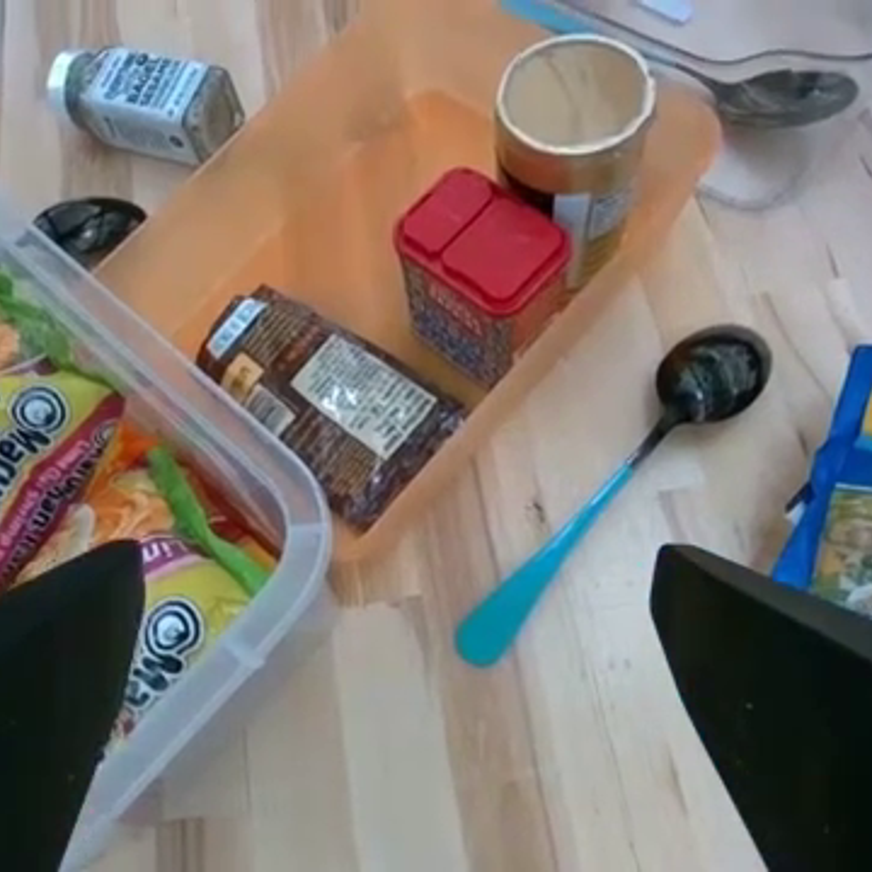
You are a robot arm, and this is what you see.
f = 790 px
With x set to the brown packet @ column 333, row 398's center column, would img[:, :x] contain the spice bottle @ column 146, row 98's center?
yes

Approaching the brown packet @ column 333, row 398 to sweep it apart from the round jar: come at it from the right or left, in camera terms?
right

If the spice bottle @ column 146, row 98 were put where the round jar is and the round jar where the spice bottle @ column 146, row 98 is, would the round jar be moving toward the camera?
no

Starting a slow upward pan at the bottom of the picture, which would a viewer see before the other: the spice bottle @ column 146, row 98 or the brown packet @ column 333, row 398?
the brown packet

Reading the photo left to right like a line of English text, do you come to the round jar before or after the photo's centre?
after

